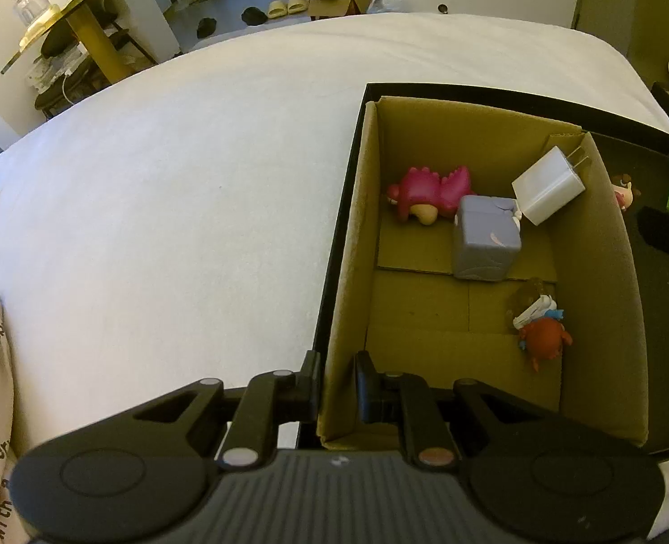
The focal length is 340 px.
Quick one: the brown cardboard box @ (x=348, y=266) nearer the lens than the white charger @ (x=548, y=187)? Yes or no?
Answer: yes
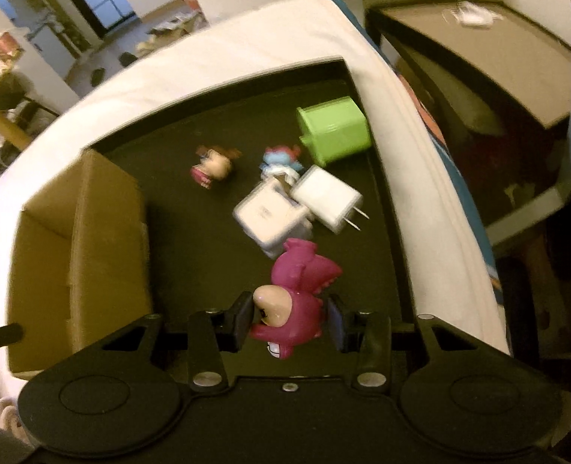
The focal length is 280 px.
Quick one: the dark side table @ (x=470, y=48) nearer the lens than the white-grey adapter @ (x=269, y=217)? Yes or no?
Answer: no
